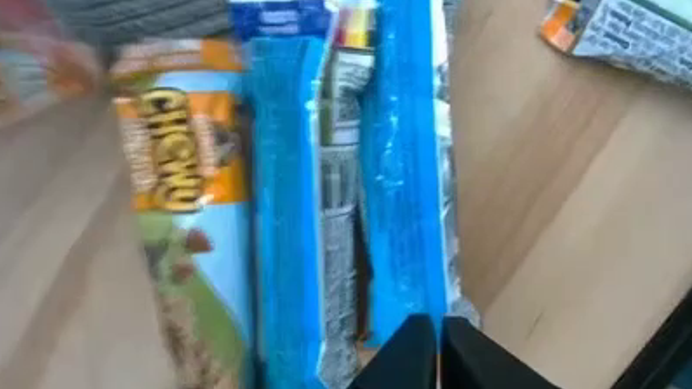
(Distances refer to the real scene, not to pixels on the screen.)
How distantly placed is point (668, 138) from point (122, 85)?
0.558 feet

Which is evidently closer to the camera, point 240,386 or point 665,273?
point 240,386

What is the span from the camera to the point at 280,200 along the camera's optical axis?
148 mm

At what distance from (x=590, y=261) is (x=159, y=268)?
14.2 centimetres

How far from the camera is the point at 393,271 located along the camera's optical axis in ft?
0.492

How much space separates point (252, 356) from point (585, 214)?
0.119 meters

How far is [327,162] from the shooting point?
0.145m

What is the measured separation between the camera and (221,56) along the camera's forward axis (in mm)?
151

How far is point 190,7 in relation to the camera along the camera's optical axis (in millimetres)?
155

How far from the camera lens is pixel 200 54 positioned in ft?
0.492

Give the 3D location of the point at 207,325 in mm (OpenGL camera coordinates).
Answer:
(-38, -36, -155)

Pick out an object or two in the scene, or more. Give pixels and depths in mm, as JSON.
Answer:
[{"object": "blue-wrapped granola bar", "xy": [291, 200], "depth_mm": 146}]

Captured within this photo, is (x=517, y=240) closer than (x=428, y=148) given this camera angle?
No

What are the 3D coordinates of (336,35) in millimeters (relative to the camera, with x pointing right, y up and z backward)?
(-2, 39, -142)

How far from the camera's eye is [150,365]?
0.174 meters

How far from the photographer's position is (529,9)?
172mm

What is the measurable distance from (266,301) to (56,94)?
0.253 ft
